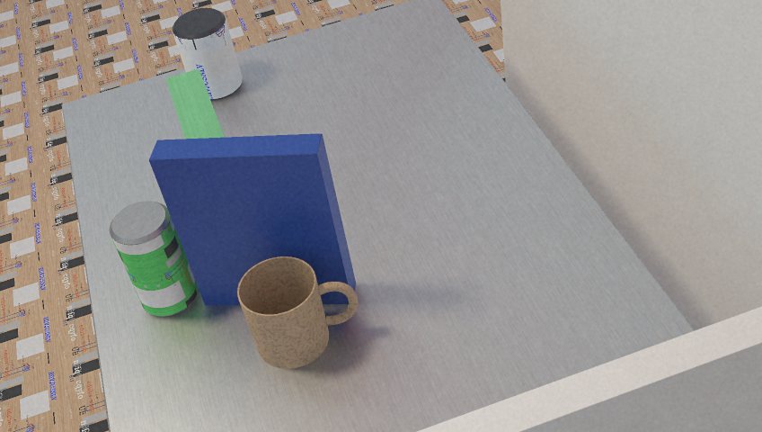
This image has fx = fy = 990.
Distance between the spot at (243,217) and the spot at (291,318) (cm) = 11.6
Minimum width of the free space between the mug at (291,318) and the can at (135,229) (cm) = 9.4
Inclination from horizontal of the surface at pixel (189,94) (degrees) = 0
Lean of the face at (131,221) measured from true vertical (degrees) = 90
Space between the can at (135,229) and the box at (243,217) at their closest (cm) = 1.1
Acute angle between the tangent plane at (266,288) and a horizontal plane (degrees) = 89
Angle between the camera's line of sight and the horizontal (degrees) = 43
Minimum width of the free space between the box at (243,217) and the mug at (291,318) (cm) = 0.9
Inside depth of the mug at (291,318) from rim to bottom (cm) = 8.0
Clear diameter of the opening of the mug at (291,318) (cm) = 7.7
